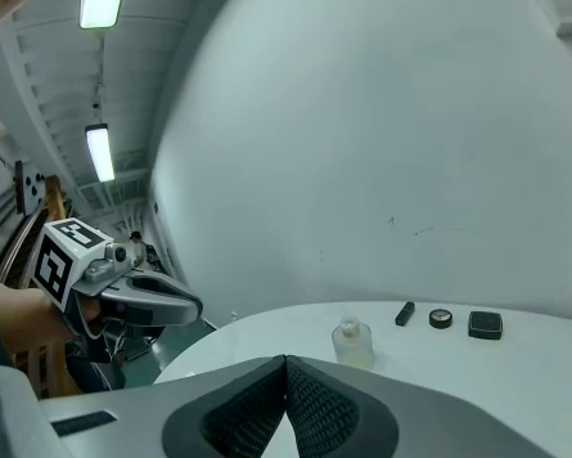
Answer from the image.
> What's the range from the camera to point (234, 142)? Reply in plain English.
Point (234, 142) sits about 85.0 cm away.
> How far off is the container at (352, 341) from whoever took this picture? Reply in plain English.
26.8 cm or so.
> Seen from the camera, which is farther off, point (206, 128) or point (364, 121)? Reply in plain English.
It would be point (206, 128).
> Tell me the distance between point (206, 128) and the container at (352, 341). Reply in plain English.
Around 119.4 cm, point to point.
